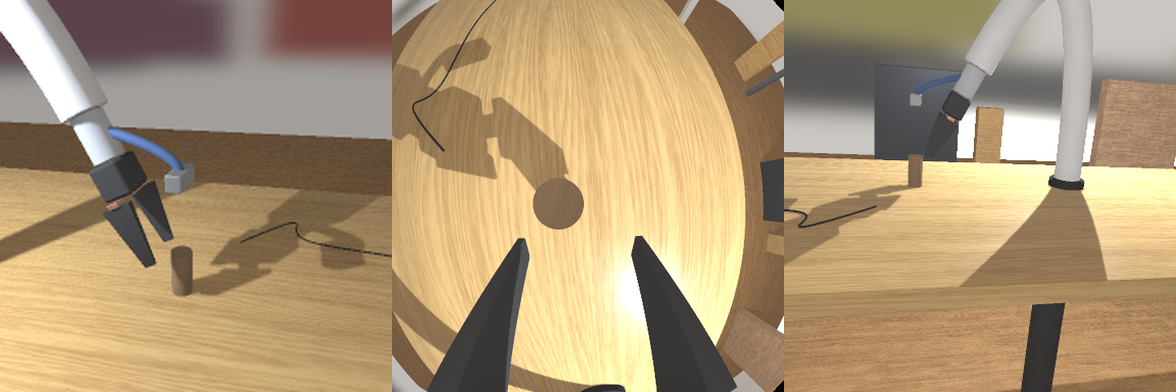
Between the cylinder at (558, 203) and point (621, 9), the distance is 15 inches.
The z-distance from the camera to the cylinder at (558, 203) is 4 inches.
Measured from the camera, point (666, 262) is 7 inches away.
Point (660, 144) has a depth from the camera of 7 inches.
The straight-line distance between point (625, 151) and point (666, 262) is 6 inches.
